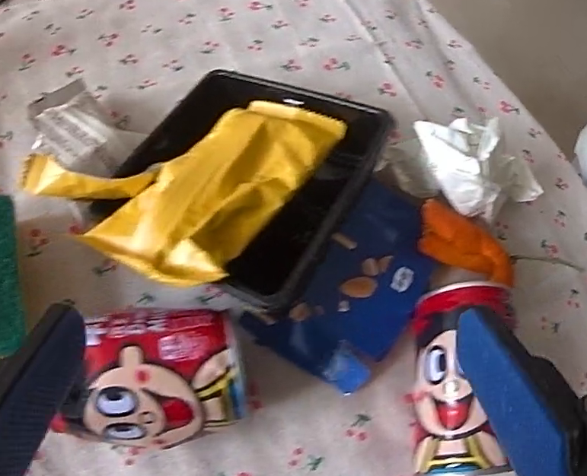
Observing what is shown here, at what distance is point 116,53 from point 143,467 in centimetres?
26.9

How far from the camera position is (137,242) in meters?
0.182

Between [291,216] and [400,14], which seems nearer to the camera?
[291,216]

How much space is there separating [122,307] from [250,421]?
84mm

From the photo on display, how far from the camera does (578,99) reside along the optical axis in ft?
2.786

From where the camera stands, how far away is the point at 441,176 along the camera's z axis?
22.4cm

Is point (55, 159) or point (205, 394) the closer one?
point (205, 394)

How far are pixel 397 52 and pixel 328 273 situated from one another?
0.656ft

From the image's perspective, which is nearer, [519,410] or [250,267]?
[519,410]

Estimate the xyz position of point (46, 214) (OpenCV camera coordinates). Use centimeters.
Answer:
(-13.9, -1.0, 23.9)

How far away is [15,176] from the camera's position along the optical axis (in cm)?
24.5

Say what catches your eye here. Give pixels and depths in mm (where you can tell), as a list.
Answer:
- blue wrapper (357, 288): 226 mm
- red cartoon can (159, 387): 167 mm
- black tray (334, 204)
- yellow bag (212, 189): 194 mm

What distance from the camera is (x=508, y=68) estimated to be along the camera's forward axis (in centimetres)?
85.5

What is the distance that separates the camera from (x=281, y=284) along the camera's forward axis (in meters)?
0.184

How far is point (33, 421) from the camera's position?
79 millimetres

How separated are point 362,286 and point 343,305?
14 mm

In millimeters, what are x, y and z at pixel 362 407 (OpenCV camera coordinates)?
(34, 83, 216)

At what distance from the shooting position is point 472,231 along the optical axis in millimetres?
232
